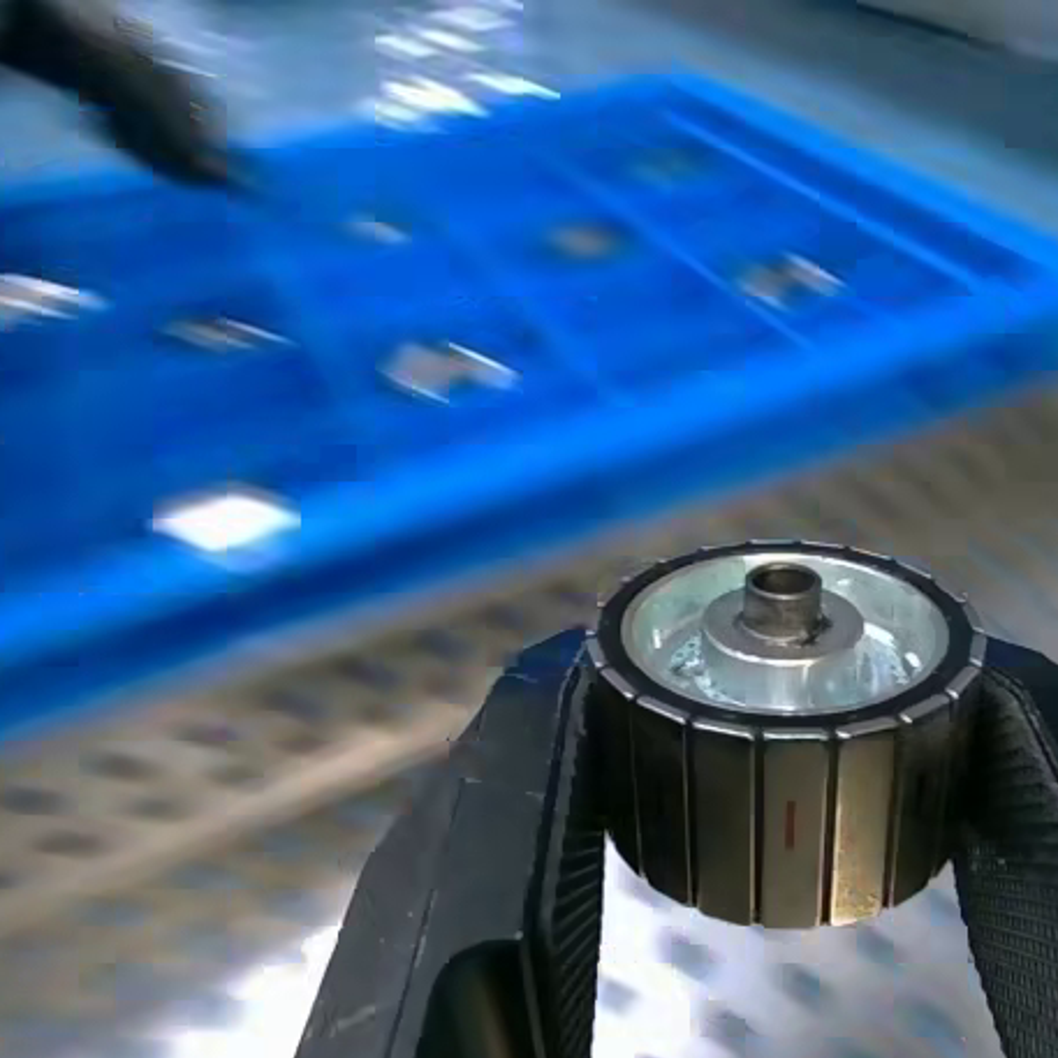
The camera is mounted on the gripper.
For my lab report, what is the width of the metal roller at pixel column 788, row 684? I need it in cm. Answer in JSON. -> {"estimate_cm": 3.2}
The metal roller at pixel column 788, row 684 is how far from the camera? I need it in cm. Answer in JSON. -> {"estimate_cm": 7.7}
